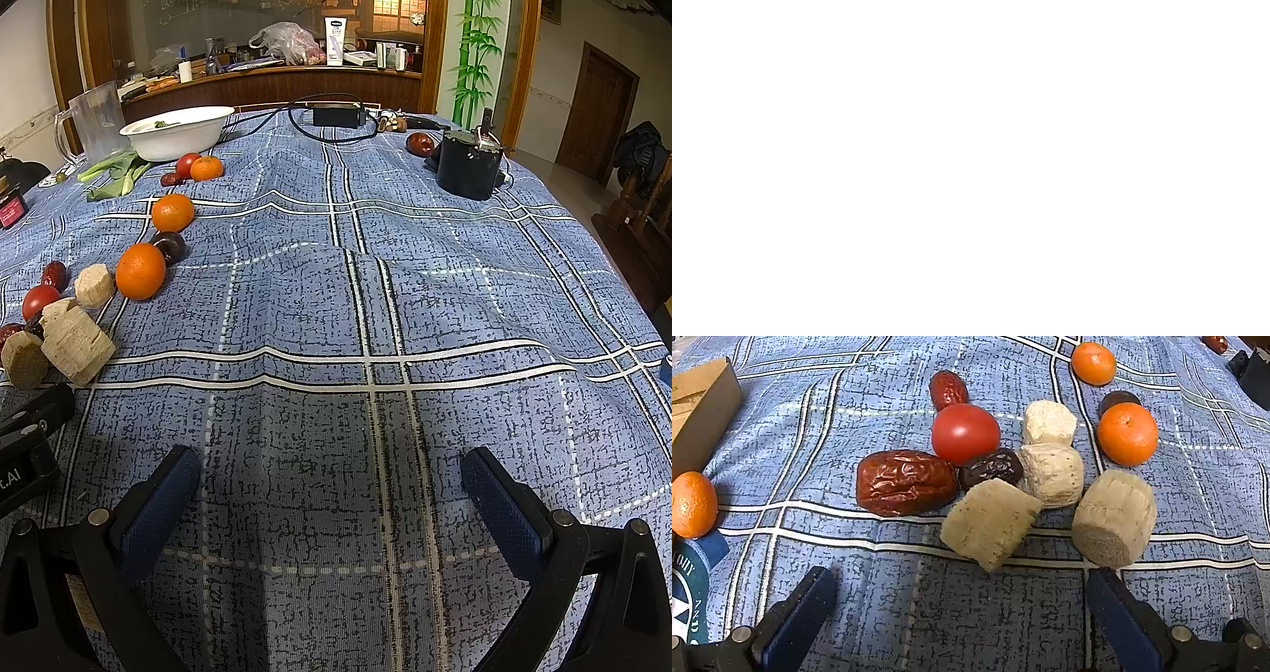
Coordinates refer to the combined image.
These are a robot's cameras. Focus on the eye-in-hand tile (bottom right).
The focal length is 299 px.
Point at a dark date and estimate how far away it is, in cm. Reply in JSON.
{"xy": [991, 468], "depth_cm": 11.9}
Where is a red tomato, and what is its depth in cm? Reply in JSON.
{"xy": [966, 433], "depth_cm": 13.1}
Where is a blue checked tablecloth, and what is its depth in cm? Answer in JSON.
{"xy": [963, 640], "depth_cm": 9.8}
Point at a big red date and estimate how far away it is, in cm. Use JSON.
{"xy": [906, 482], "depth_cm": 11.5}
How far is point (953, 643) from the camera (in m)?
0.097
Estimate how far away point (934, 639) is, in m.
0.098
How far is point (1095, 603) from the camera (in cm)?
9.5
